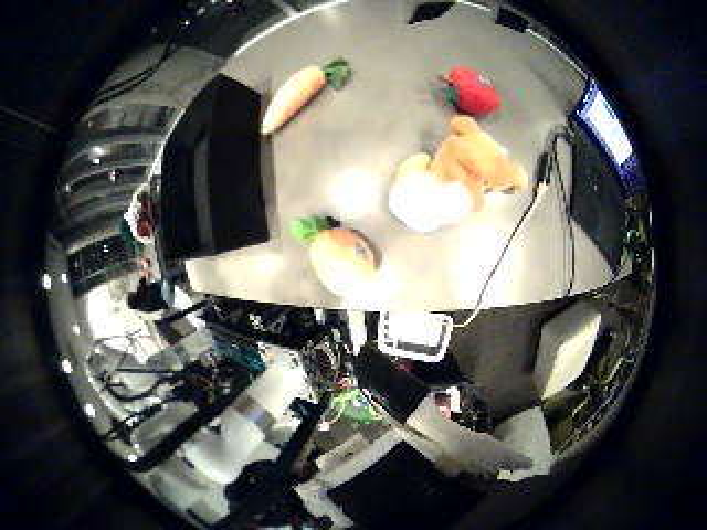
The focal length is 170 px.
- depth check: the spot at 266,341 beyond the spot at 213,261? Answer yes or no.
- No
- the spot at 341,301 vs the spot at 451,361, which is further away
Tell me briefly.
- The spot at 451,361, by depth.
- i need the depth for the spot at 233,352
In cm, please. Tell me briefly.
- 45.2 cm.
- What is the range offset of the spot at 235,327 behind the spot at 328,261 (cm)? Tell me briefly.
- 22.9 cm behind.
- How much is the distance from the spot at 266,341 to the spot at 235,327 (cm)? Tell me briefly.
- About 17.9 cm, straight-line.
